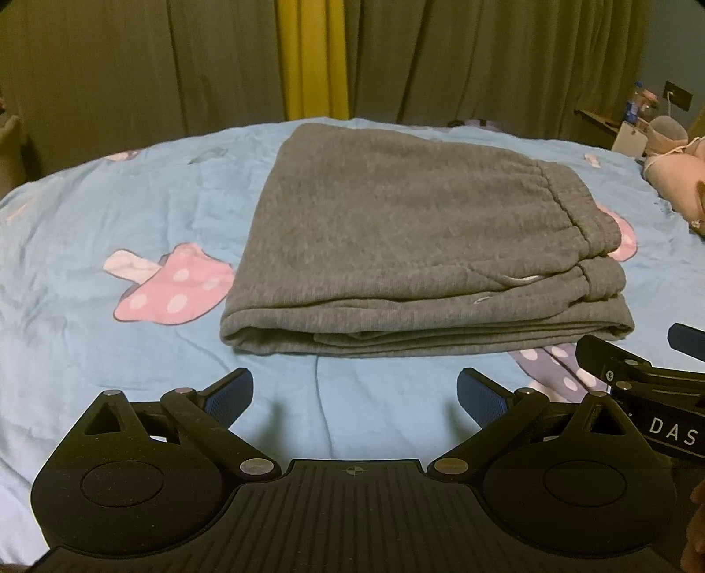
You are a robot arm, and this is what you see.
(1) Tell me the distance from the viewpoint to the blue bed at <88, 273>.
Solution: 24.4 cm
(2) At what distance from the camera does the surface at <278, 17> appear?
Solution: 79.9 cm
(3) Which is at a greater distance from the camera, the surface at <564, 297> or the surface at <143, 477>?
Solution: the surface at <564, 297>
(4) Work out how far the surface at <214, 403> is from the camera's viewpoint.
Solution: 9.7 cm
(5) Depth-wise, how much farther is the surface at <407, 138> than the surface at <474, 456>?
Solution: 24.0 cm
